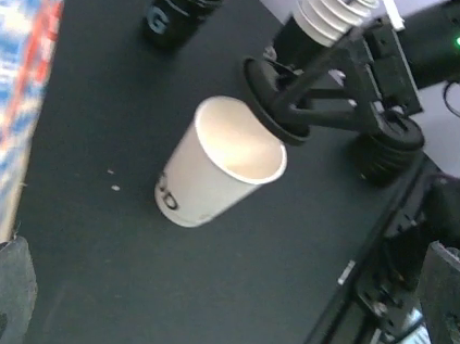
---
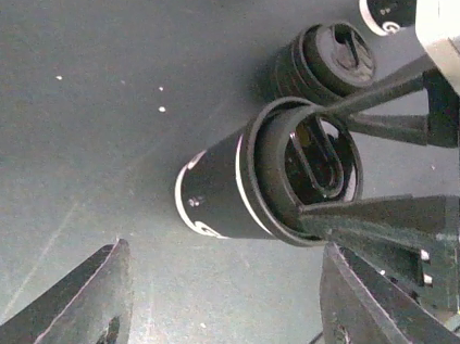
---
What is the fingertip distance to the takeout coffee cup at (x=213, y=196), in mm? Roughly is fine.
169 millimeters
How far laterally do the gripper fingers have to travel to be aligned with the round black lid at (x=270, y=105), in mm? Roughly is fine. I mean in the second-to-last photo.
right 30 millimeters
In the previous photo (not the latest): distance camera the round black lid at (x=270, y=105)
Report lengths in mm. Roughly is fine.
327 millimeters
